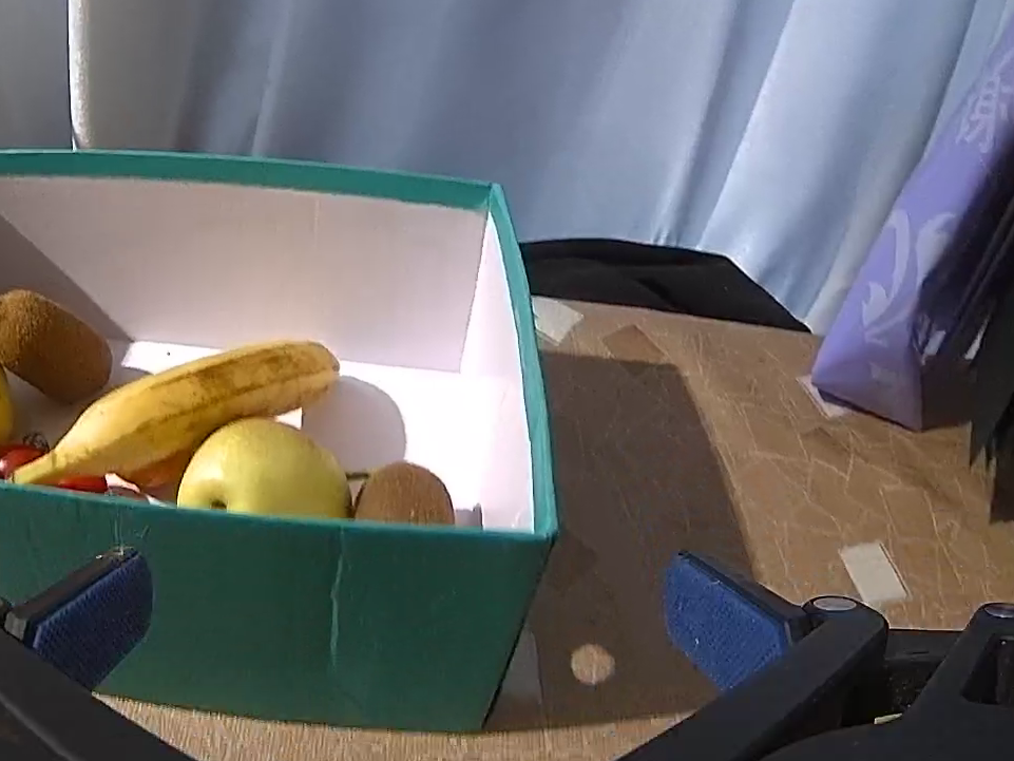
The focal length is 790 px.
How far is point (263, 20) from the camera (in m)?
0.48
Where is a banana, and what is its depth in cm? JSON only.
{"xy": [158, 415], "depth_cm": 27.5}
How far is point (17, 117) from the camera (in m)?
0.47
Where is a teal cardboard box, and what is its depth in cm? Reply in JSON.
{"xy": [322, 621], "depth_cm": 21.0}
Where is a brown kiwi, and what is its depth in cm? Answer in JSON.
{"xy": [398, 492], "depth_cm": 29.2}
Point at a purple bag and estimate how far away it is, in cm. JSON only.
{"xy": [879, 354], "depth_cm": 38.4}
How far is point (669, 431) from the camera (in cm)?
39.7
